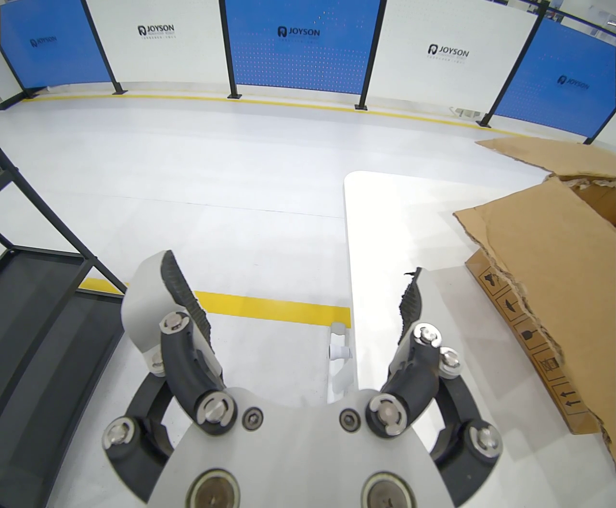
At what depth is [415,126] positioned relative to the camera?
223.0 cm

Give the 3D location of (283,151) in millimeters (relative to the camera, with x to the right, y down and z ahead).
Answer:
(-119, -837, 1788)

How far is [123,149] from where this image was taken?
66.76 inches

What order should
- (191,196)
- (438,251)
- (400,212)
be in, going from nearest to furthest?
(438,251) < (400,212) < (191,196)

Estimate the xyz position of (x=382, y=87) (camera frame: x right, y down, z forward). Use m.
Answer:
(0.852, -1.742, 2.266)

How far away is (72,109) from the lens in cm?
210.3

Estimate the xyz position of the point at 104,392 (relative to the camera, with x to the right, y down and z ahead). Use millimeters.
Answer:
(-720, 492, 799)

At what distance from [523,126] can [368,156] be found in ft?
7.05

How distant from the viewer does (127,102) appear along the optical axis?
2.22 m

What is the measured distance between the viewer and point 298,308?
1.03m

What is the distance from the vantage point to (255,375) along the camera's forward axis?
33.85 inches

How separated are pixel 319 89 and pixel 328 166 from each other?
1245 millimetres

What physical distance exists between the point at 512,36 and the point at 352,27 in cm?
147.7

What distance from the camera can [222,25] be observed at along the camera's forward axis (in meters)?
1.99

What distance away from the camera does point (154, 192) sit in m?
1.43

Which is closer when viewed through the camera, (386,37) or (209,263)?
(209,263)

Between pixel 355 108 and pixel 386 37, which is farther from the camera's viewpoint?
pixel 355 108

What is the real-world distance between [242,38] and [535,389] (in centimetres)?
299.3

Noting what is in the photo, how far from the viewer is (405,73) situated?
215.2cm

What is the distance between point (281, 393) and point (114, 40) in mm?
3458

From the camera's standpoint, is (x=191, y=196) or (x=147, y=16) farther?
(x=147, y=16)

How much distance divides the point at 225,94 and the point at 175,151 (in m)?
1.21

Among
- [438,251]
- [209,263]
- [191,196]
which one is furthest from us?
[191,196]
